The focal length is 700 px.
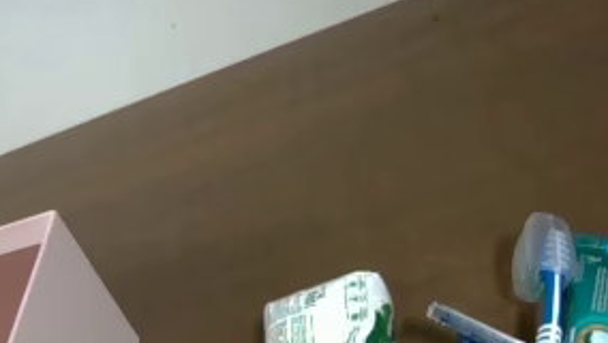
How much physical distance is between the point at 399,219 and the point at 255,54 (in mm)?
288

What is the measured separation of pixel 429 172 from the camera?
40.6 cm

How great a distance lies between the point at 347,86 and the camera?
1.700 ft

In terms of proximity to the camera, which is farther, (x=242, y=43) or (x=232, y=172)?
(x=242, y=43)

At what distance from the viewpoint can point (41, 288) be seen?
0.907 ft

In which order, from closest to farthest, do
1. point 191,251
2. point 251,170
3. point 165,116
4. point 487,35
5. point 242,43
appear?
1. point 191,251
2. point 251,170
3. point 487,35
4. point 165,116
5. point 242,43

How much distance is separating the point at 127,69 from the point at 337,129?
23.5 cm

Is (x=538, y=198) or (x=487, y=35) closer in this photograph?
(x=538, y=198)

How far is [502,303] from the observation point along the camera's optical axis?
314 millimetres

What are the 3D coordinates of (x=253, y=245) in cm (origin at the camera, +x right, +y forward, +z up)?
(-3.0, 40.0, -4.3)

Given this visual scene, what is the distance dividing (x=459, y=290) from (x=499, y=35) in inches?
9.47

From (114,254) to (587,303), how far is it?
0.909 feet

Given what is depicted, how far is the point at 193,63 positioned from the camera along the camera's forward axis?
24.41 inches

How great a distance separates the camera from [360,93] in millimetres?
506

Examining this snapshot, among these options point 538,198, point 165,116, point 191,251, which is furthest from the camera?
point 165,116

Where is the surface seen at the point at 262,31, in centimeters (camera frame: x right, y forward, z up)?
(-3.9, 61.5, 12.0)

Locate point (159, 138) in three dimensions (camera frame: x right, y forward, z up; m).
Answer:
(-0.117, 0.553, 0.027)

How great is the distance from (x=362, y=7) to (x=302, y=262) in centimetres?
31.1

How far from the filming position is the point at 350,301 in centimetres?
29.8

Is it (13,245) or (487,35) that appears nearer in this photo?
(13,245)

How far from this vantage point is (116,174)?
1.720 ft

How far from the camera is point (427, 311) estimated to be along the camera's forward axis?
320 millimetres

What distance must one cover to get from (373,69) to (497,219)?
7.87 inches
